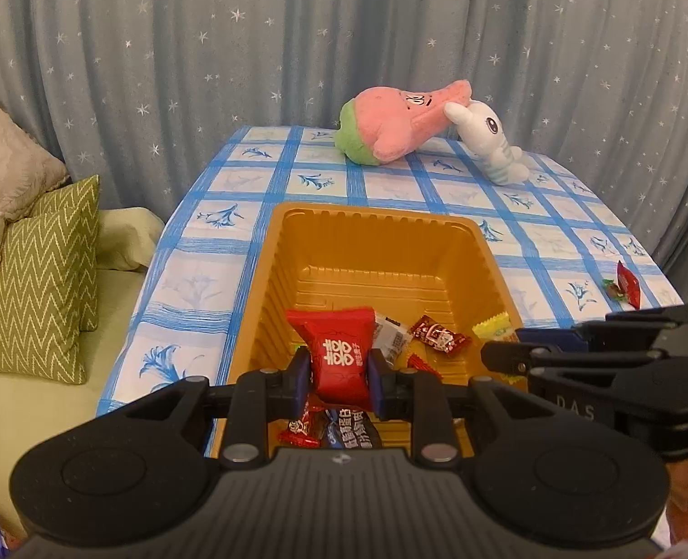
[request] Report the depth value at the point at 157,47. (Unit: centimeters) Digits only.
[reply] 54.2
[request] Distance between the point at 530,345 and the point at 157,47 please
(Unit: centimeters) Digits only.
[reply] 85.2
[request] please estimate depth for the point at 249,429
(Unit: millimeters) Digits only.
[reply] 69
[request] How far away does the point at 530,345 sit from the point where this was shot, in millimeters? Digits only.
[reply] 159
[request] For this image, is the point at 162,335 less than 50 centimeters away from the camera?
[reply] Yes.
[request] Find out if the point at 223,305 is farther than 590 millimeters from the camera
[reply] No.
